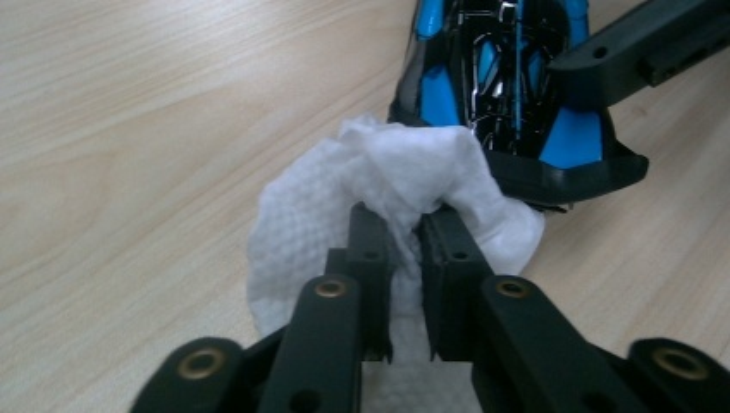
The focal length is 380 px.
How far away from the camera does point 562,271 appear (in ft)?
0.39

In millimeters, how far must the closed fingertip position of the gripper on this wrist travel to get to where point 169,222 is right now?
70

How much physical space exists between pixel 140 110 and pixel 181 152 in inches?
0.98

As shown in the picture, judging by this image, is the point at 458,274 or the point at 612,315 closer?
the point at 458,274

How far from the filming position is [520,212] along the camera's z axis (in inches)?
3.46

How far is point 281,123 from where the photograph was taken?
5.34 inches

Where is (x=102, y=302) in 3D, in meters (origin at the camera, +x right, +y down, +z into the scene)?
(-0.073, 0.027, 0.103)

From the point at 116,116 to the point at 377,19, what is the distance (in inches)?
4.41

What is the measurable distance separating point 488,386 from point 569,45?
0.11 metres

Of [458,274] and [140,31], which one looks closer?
[458,274]

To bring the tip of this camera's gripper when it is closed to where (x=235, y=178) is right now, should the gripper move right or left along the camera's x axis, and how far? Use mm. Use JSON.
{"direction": "left", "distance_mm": 53}

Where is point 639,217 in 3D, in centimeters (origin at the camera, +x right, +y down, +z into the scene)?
(9.5, 0.4, 12.9)

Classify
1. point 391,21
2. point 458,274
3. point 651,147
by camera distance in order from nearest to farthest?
point 458,274, point 651,147, point 391,21

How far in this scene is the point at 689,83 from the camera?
16.2 centimetres

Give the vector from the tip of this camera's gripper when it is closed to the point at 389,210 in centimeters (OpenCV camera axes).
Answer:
(-0.4, -0.7, -3.2)

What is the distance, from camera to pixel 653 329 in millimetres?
112

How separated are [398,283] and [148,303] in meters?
0.07

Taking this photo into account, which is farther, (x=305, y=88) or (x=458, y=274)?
(x=305, y=88)

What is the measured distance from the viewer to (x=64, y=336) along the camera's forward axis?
0.10m

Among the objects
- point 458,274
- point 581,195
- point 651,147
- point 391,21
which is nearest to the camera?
point 458,274

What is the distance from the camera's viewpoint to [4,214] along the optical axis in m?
0.11

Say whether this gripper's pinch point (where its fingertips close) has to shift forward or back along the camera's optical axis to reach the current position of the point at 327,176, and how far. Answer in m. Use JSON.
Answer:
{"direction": "back", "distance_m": 0.030}

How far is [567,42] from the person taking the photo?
4.79 inches

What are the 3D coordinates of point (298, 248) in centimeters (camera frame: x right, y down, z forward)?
(-1.5, 0.9, 8.5)

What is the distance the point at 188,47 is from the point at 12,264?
9.6 cm

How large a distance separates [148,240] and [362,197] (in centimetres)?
7.3

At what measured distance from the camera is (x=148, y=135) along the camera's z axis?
129 mm
